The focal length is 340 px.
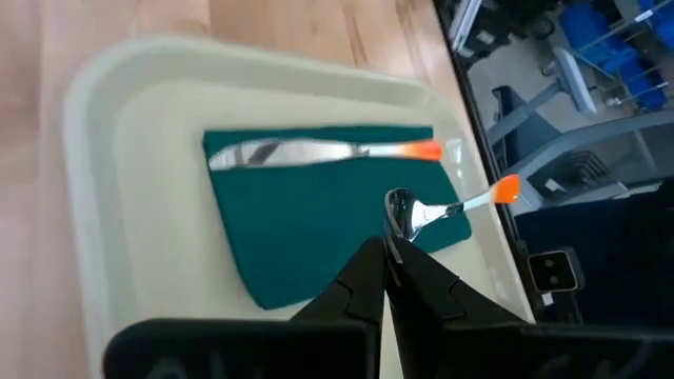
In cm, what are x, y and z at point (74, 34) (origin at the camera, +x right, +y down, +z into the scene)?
(-15.1, -9.0, 19.2)

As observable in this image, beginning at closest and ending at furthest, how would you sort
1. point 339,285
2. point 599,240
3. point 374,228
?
point 339,285, point 374,228, point 599,240

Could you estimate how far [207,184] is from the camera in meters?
0.211

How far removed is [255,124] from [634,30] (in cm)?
406.6

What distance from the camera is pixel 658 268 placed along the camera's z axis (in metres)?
0.694

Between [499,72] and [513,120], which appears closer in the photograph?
[513,120]

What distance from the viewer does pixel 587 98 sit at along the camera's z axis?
103.9 centimetres

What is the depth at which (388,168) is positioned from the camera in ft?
1.015

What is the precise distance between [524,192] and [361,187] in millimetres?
1120

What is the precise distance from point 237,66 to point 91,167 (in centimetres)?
11.6

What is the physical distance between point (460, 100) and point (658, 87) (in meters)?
4.139

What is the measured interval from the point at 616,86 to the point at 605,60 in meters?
0.408

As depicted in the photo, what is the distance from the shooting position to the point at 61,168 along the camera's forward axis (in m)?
0.168

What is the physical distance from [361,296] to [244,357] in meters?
0.033

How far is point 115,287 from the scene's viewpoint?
6.54 inches

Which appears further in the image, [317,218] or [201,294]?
[317,218]

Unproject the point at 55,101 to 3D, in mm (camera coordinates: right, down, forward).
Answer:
(-149, -48, 176)

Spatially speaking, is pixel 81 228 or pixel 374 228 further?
pixel 374 228

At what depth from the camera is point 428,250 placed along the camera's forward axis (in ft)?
0.969

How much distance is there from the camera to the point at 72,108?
0.168 m

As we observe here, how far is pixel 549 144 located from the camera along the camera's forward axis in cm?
114.5

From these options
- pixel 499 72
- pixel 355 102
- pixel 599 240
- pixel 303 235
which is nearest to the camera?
pixel 303 235

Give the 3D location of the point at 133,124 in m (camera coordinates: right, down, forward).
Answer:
(-0.119, -0.039, 0.195)
